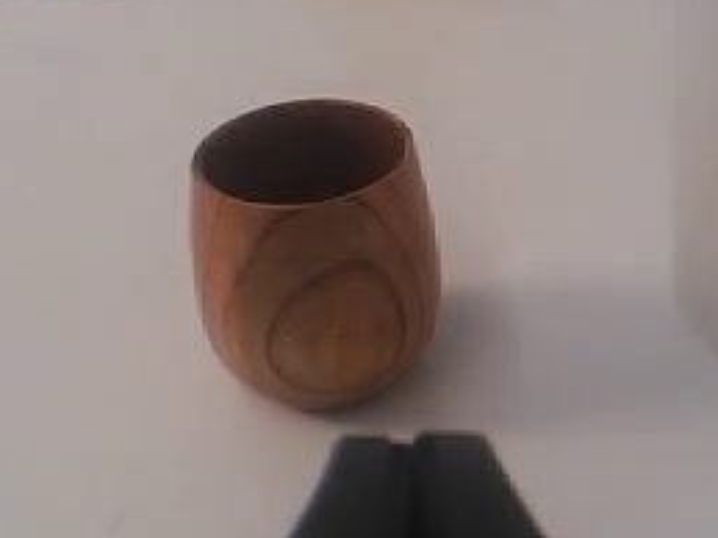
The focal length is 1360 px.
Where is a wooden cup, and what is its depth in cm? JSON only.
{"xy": [314, 220], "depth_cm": 37.0}
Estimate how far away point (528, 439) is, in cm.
39.3
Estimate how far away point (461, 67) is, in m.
0.613
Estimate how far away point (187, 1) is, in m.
0.700
